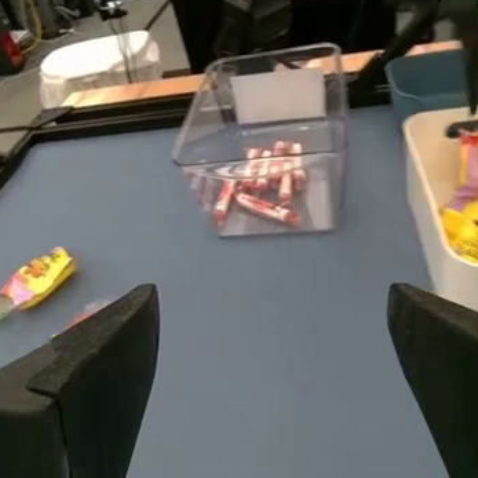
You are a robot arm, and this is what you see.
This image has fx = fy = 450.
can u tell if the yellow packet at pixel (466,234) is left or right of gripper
Right
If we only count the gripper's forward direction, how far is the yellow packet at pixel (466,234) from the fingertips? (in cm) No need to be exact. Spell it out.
Twenty-three centimetres
